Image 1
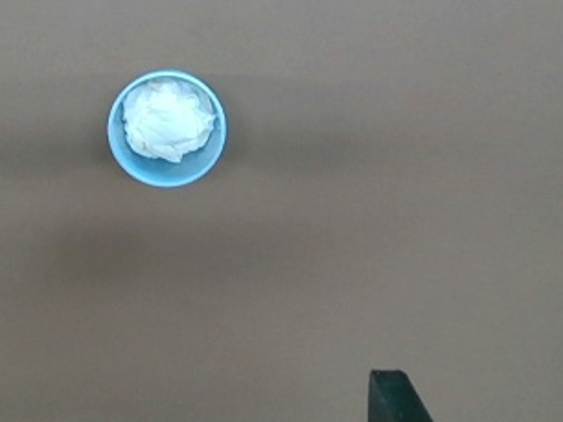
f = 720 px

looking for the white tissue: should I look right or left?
left
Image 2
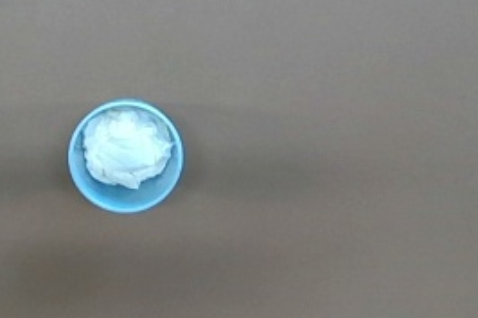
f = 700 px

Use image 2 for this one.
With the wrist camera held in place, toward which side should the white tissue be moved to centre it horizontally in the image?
right
